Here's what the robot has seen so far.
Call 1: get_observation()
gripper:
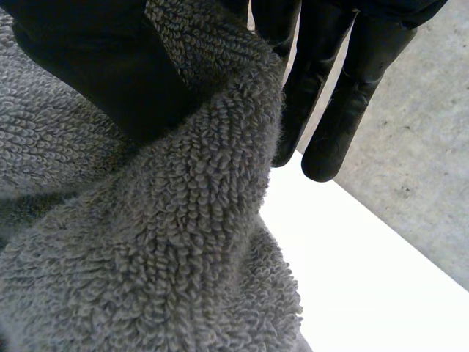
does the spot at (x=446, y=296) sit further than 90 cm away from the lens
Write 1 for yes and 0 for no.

0

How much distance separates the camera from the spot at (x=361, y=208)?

approximately 56.1 cm

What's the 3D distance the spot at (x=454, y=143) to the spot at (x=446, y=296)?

approximately 25.8 cm

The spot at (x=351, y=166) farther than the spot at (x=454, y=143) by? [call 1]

approximately 9.6 cm

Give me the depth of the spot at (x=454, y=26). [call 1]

approximately 48.4 cm

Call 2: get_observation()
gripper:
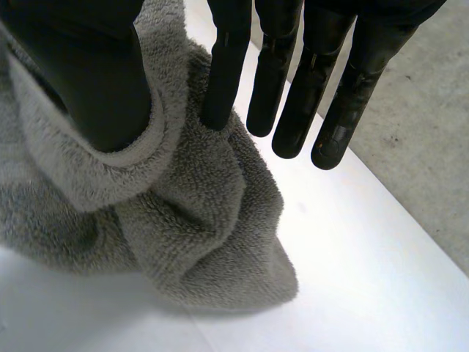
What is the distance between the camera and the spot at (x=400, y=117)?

approximately 55.7 cm

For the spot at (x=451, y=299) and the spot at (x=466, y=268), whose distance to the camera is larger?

the spot at (x=466, y=268)

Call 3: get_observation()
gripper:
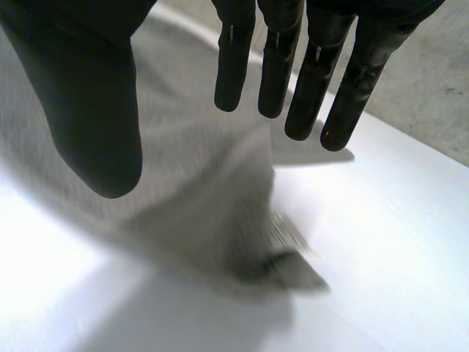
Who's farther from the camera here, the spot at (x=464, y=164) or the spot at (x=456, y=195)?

the spot at (x=464, y=164)

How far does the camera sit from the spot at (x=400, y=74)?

approximately 57.0 cm

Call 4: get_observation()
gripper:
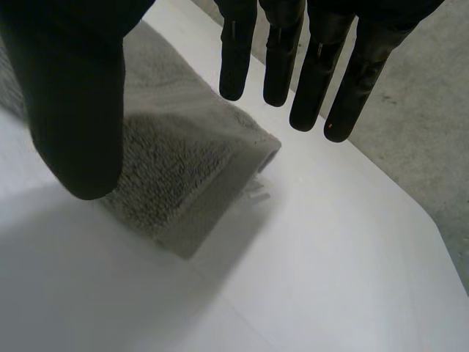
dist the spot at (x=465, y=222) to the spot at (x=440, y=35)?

approximately 35.8 cm

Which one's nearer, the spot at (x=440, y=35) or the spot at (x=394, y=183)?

the spot at (x=440, y=35)

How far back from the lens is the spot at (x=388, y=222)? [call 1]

approximately 57.2 cm

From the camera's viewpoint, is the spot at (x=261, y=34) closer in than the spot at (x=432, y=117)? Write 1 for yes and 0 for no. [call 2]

0

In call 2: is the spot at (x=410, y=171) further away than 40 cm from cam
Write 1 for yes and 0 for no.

1

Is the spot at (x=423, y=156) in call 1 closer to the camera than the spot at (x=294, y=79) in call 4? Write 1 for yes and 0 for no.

1

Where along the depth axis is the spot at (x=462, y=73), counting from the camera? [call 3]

approximately 52.5 cm

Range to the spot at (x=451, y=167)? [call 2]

approximately 52.8 cm

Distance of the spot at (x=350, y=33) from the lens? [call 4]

approximately 54.7 cm

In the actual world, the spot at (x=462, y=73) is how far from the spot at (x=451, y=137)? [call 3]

approximately 12.1 cm

